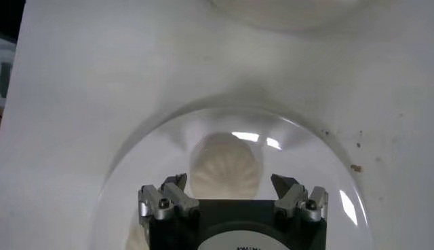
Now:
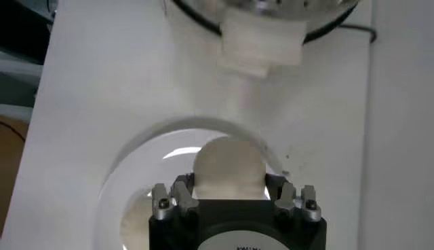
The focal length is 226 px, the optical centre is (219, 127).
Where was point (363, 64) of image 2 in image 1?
out of view
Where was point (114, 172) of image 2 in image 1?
[114, 173]
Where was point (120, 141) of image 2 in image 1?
[122, 130]
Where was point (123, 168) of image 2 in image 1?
[127, 167]
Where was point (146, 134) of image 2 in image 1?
[157, 119]
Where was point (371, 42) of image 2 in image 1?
out of view
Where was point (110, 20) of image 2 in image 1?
out of view
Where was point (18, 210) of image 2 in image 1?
out of view
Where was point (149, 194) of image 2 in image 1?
hidden
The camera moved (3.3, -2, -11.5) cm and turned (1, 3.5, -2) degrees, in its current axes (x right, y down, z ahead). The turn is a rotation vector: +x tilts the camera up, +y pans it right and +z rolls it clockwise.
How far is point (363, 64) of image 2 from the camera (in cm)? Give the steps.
Same point in image 1: out of view, so can't triangulate
Depth by eye ≈ 43.8 cm
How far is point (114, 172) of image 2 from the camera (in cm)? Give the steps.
Same point in image 1: (114, 173)
Lens distortion: small
Corrected for the turn = (114, 173) rotated by (-1, -3.5, 2) degrees = (95, 175)
Parallax in x = 95 − 114 = -19 px
Pixels from centre = 95 − 219 = -124 px
Depth = (focal length × move right − pixels from centre × move ahead) ÷ parallax = (226 × 3.3 − (-124) × (-11.5)) ÷ (-19) = (745.8 − 1426) ÷ (-19) = -680.2 ÷ (-19) = 35.8 cm
